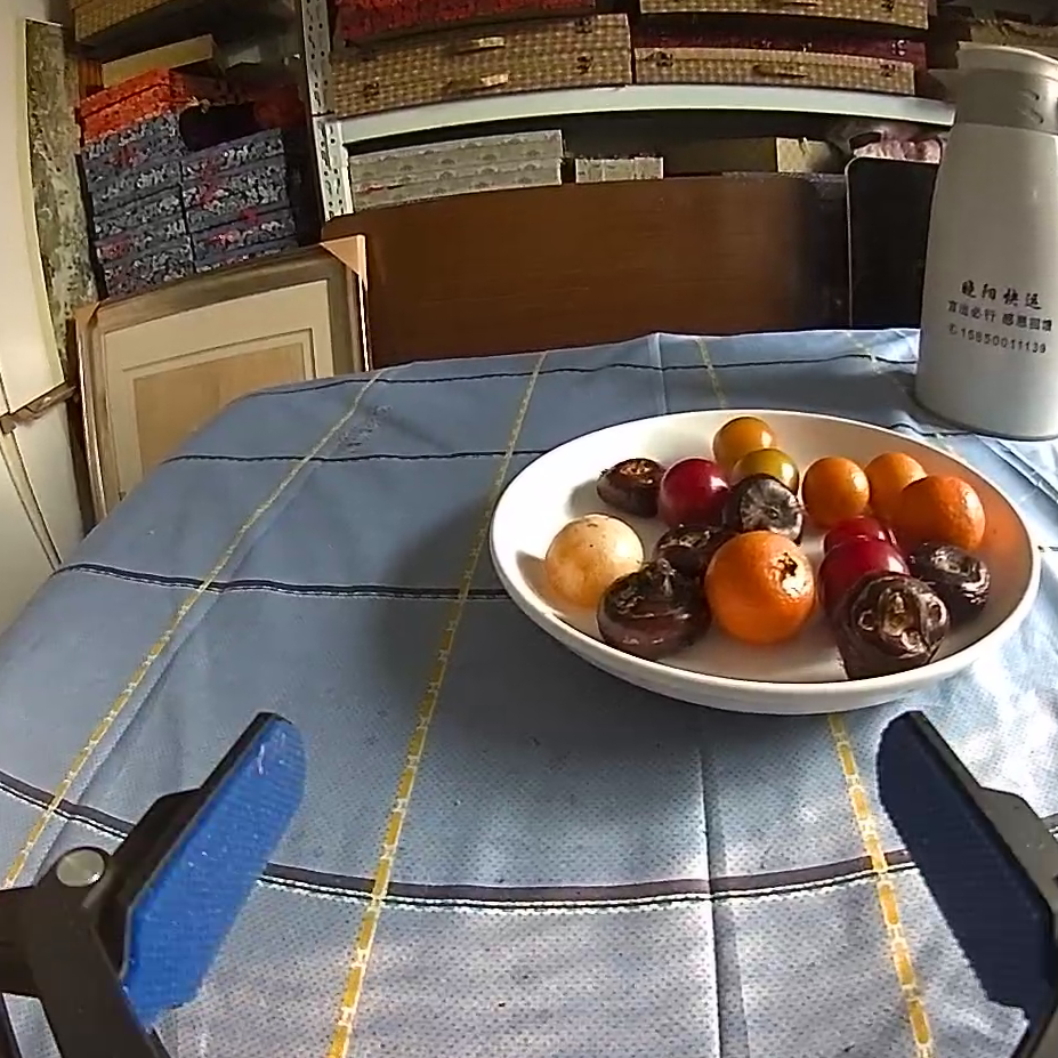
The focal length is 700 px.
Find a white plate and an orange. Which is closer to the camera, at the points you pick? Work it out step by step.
White plate: pixel (544, 498), depth ≈ 37.0 cm
Orange: pixel (760, 580), depth ≈ 25.7 cm
Depths: 25.7 < 37.0
Answer: orange
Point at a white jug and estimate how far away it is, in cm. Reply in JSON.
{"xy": [1008, 219], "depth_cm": 40.4}
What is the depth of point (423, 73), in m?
1.026
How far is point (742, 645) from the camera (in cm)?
27.4
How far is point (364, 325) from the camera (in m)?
1.171
